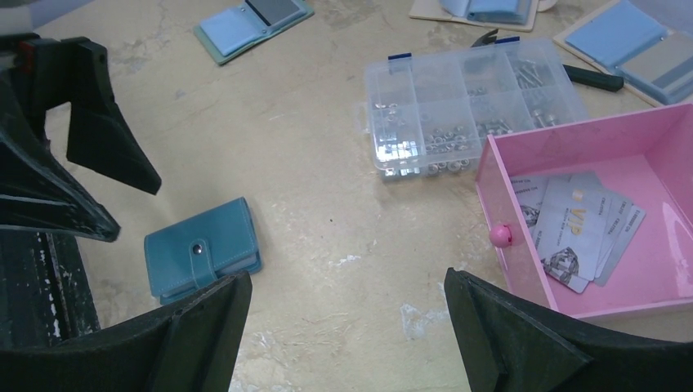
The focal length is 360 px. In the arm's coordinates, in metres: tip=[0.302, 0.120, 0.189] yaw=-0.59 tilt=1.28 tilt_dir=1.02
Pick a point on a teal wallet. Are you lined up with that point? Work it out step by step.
Teal wallet: pixel (198, 251)
Going straight down, the gripper lands at: (376, 350)
Error right in the image ≈ -0.163 m
Error up in the image ≈ 0.087 m
Image right, in the arm's axes = (cos(yaw), sin(yaw)) = (cos(-0.59), sin(-0.59)) = (0.831, -0.556)
Image up, in the arm's axes = (-sin(yaw), cos(yaw)) = (0.556, 0.831)
Move = error right × image right + error up × image up = -0.163 × (0.831, -0.556) + 0.087 × (0.556, 0.831) = (-0.087, 0.163) m
Target = tip + move = (0.302, 0.120) + (-0.087, 0.163) = (0.215, 0.283) m
Distance to move = √((-0.087)² + 0.163²) = 0.185 m
Lined up (within 0.02 m)? 0.185 ≥ 0.02, so no
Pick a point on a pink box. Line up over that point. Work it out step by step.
Pink box: pixel (633, 146)
Going straight down, the gripper lands at: (376, 350)
Error right in the image ≈ 0.251 m
Error up in the image ≈ 0.163 m
Image right, in the arm's axes = (cos(yaw), sin(yaw)) = (cos(-0.59), sin(-0.59)) = (0.831, -0.556)
Image up, in the arm's axes = (-sin(yaw), cos(yaw)) = (0.556, 0.831)
Move = error right × image right + error up × image up = 0.251 × (0.831, -0.556) + 0.163 × (0.556, 0.831) = (0.299, -0.004) m
Target = tip + move = (0.302, 0.120) + (0.299, -0.004) = (0.601, 0.116) m
Distance to move = √(0.299² + (-0.004)²) = 0.299 m
Lined up to begin with (within 0.02 m)? 0.299 ≥ 0.02, so no
